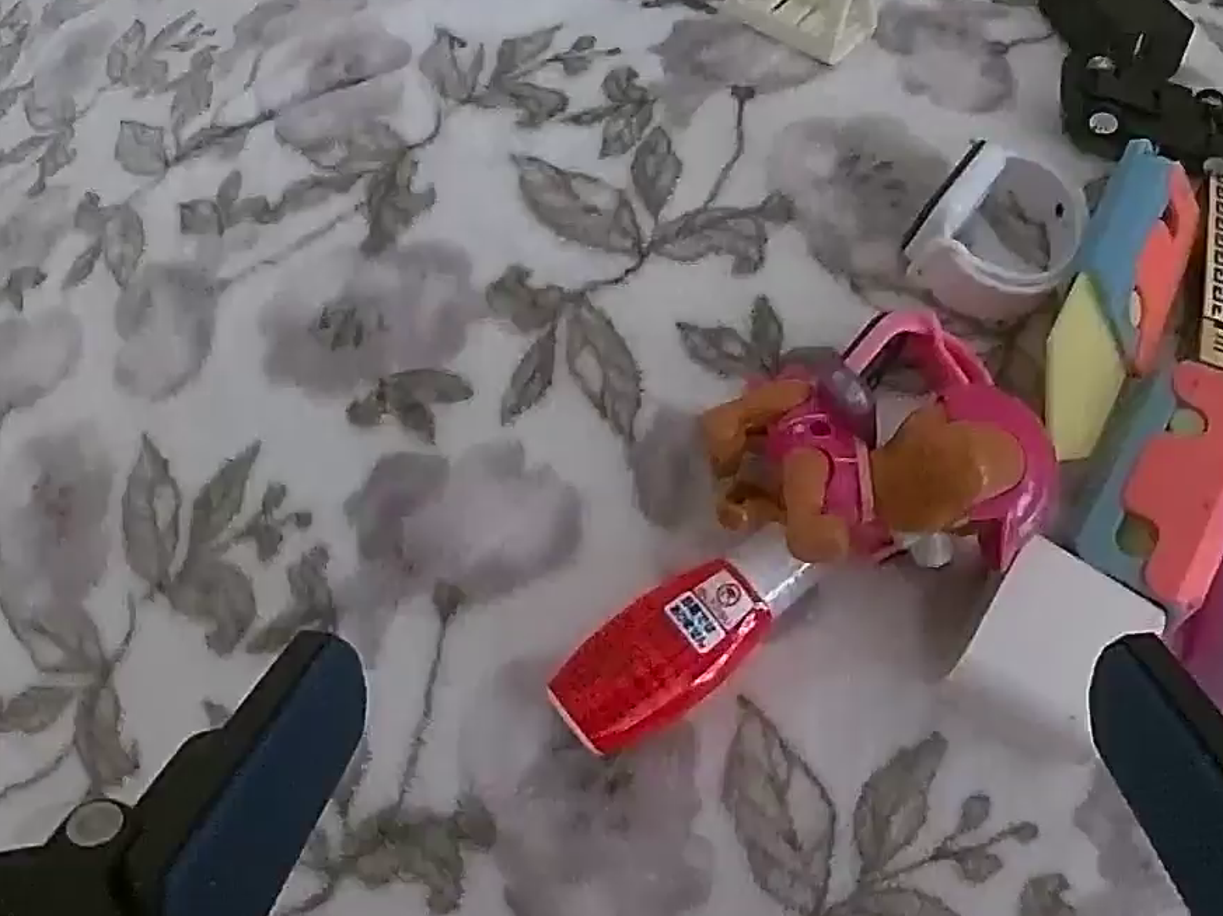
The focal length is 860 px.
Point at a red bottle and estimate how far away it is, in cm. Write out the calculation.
Pixel: (643, 667)
Opposite edges: (648, 591), (721, 680)
Size in the image = √((721 - 648)² + (680 - 591)²) = 115 px
Actual size ≈ 2.7 cm
Depth = focal length × actual size / size in the image = 860 × 2.7 / 115 = 20.2 cm
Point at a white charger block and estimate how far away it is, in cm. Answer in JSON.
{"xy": [1048, 622], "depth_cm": 18.1}
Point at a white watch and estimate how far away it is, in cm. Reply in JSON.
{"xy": [971, 282], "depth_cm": 23.1}
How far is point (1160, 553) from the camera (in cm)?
18.9
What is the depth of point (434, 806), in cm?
18.8
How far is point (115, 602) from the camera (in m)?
0.21
